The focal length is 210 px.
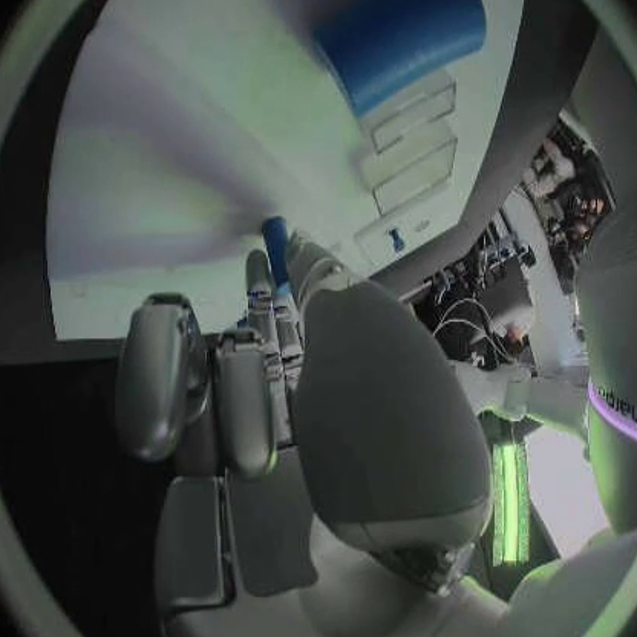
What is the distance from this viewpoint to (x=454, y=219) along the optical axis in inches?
10.77

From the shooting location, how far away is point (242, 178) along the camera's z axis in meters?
0.102

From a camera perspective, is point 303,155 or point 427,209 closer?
point 303,155

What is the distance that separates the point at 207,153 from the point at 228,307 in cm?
17.0

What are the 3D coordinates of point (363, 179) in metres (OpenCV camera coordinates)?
(0.033, -0.084, 0.139)

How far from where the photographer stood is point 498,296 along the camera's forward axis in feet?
3.798

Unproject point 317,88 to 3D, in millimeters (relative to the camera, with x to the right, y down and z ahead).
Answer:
(-2, -85, 73)

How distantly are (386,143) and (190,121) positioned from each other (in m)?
0.101

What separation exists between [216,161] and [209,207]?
0.090 ft

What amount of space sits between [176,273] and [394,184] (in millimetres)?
171

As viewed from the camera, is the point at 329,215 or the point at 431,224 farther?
the point at 431,224

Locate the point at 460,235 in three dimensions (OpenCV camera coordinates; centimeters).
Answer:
(30.7, -14.7, 37.0)

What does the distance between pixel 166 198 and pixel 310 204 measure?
9.6cm

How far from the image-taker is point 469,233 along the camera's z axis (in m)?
0.387

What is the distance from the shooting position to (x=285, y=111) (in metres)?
0.078

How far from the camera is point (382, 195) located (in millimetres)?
132

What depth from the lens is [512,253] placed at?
1.108 meters

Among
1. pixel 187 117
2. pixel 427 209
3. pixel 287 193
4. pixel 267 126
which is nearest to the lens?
pixel 187 117

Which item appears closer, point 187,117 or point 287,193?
point 187,117

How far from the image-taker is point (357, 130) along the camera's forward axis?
0.101m

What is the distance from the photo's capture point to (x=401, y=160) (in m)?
0.111

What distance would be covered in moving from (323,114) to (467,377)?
16.89 inches

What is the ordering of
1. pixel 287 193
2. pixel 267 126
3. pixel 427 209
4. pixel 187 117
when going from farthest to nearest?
pixel 427 209 > pixel 287 193 > pixel 267 126 > pixel 187 117
